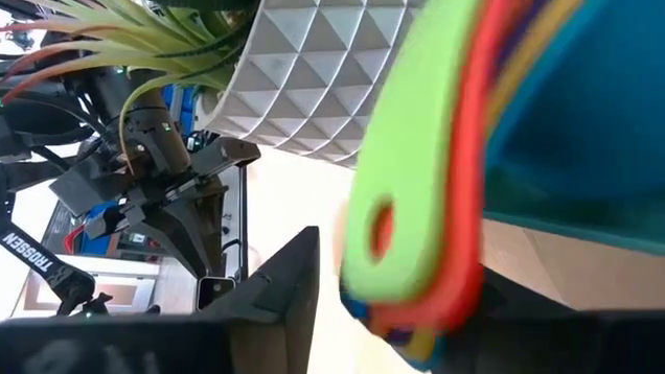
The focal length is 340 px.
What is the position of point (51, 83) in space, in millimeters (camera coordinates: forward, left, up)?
(262, 219, 81)

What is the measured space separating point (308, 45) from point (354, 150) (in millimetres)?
62

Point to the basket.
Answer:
[583, 135]

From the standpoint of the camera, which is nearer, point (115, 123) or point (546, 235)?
point (546, 235)

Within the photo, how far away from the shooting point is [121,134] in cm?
26.3

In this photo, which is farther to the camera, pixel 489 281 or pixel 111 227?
pixel 111 227

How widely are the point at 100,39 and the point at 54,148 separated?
17.6 cm

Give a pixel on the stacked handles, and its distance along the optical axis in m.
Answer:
[400, 260], 0.057 m

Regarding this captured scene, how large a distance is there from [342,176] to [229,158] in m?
0.09

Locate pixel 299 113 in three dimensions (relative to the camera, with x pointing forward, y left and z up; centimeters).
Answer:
(14.5, 1.4, 3.1)

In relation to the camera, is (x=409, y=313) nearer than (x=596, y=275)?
Yes

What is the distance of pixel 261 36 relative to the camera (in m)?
0.12

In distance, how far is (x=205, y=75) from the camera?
0.15 metres

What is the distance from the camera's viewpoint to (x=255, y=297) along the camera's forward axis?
62 mm

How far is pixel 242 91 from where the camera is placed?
0.439 ft

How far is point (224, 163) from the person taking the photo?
271 millimetres

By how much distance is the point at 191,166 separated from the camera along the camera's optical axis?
0.29 metres

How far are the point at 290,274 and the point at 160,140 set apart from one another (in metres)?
0.26

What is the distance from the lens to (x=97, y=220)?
0.930 ft
